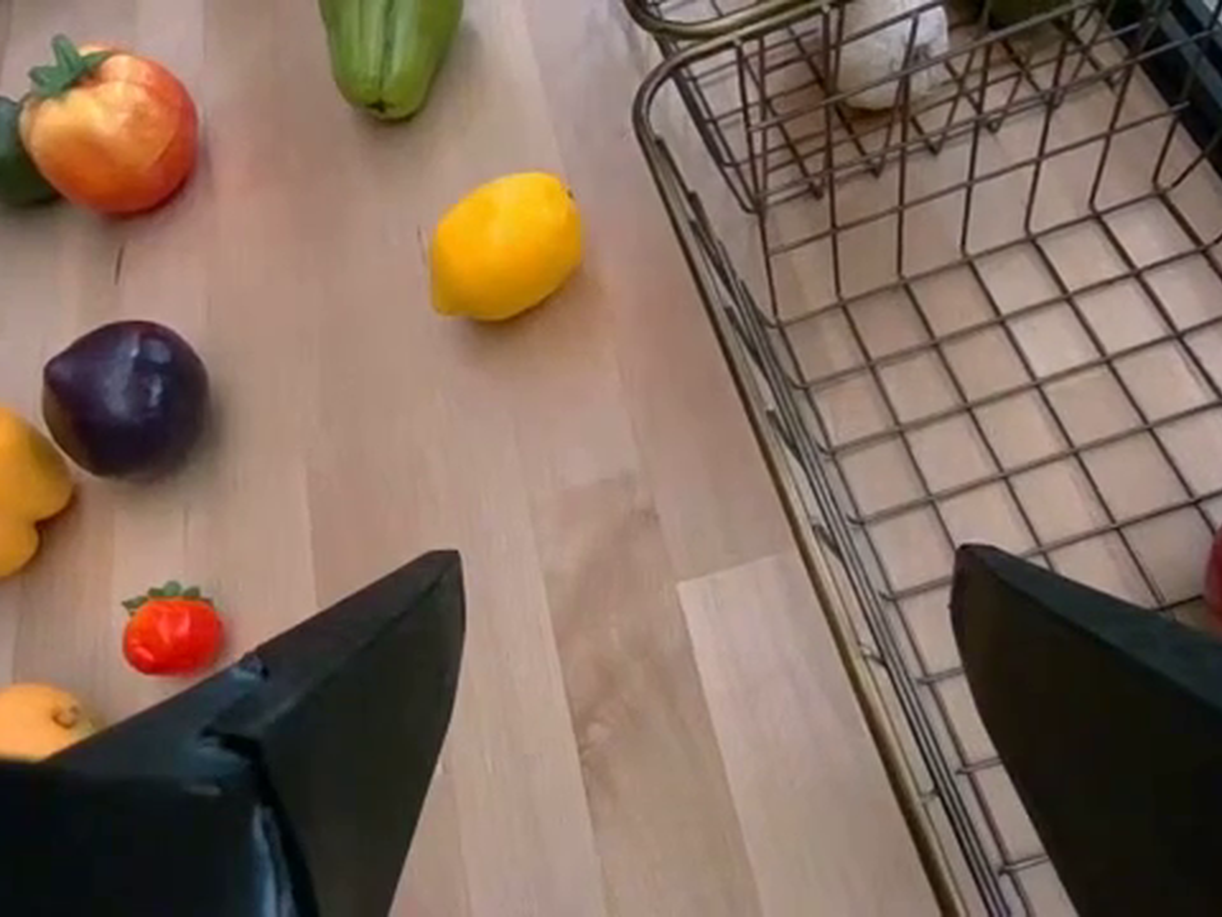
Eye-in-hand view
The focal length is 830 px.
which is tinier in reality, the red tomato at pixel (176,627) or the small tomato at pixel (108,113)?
red tomato
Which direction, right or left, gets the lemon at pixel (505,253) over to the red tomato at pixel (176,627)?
left
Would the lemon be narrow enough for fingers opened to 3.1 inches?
yes
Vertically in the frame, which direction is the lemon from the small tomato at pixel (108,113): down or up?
down
